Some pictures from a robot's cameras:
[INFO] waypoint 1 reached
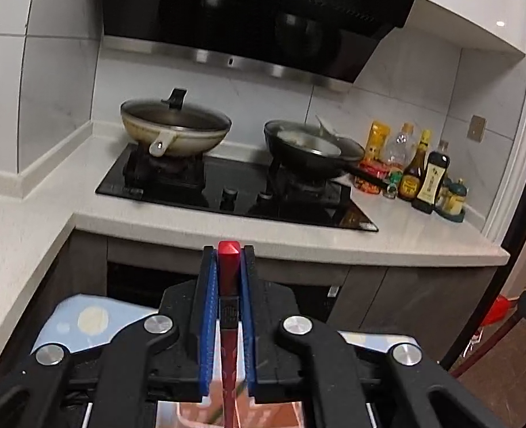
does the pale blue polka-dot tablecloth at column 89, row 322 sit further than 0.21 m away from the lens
Yes.
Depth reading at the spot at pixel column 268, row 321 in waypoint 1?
0.091 m.
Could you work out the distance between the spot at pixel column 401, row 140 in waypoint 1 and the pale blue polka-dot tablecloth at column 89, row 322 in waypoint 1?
1.257 m.
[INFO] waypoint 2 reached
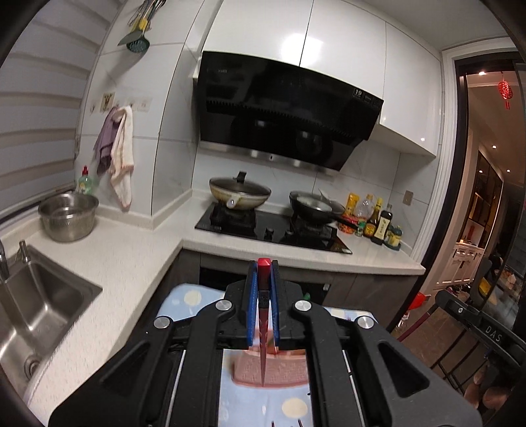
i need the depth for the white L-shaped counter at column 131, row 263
0.502 m.
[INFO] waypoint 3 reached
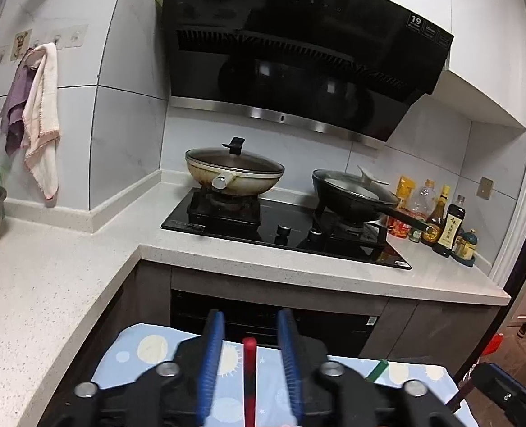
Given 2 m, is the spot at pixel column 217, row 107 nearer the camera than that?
Yes.
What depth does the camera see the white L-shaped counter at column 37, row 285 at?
0.365 m.
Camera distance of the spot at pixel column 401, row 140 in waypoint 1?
1.324 m.
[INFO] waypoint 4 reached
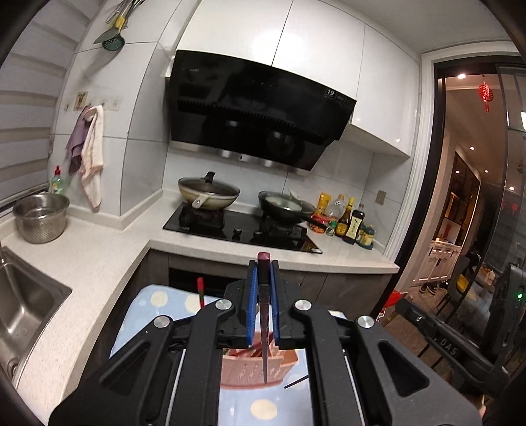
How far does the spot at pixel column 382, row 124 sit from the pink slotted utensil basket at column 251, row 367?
1.210 m.
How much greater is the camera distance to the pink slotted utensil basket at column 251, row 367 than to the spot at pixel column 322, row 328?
0.212 m.
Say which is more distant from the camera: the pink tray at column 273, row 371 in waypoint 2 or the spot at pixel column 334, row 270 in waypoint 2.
The spot at pixel column 334, row 270 in waypoint 2.
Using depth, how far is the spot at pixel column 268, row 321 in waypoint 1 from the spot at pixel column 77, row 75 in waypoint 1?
1.079 m.
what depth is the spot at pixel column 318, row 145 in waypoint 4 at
1.106 m.
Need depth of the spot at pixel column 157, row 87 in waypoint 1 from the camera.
1.151 m.
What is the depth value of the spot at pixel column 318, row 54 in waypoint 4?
0.749 m.
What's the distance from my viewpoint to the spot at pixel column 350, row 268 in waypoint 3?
0.718 m.
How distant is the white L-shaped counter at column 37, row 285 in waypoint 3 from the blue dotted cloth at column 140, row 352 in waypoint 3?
0.235 m.
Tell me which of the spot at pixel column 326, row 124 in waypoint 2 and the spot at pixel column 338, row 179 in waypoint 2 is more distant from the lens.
The spot at pixel column 338, row 179 in waypoint 2.
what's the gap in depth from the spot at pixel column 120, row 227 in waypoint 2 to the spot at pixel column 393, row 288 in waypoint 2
0.261 m.
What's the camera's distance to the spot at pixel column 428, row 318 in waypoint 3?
0.739 m.
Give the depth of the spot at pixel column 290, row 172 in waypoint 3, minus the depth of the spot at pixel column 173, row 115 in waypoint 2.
0.463 m.
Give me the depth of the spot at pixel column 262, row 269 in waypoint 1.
0.837 m.
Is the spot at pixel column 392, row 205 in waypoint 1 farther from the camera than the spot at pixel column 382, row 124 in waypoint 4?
Yes.
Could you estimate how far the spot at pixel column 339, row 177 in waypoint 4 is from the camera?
1.399 m.
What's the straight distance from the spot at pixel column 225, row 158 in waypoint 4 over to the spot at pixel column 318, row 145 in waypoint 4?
0.576 m.
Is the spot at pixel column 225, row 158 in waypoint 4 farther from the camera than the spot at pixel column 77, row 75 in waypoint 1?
Yes.
